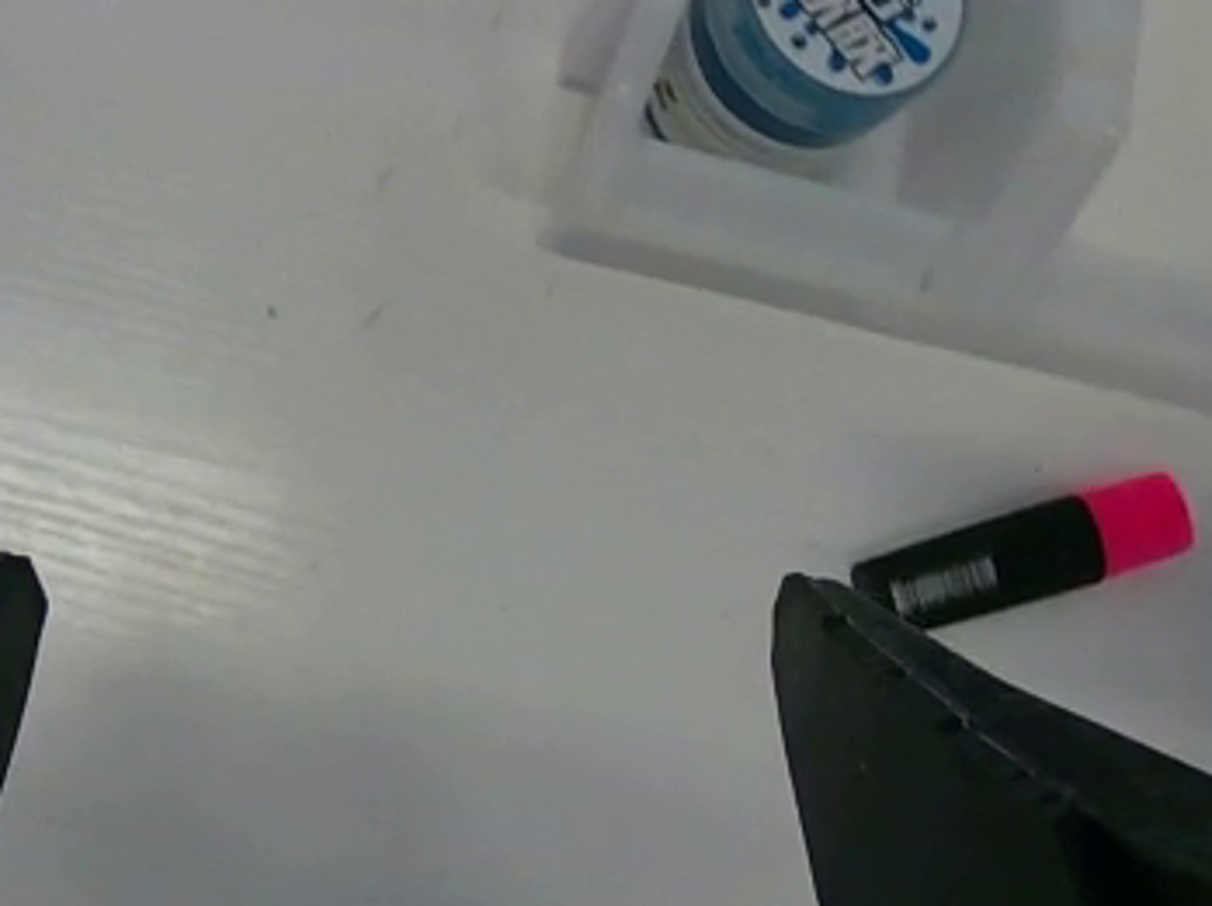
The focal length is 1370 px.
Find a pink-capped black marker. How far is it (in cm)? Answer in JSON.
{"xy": [1088, 536], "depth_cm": 39.3}
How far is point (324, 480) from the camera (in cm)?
36.6
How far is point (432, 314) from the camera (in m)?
0.378
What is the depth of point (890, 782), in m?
0.110
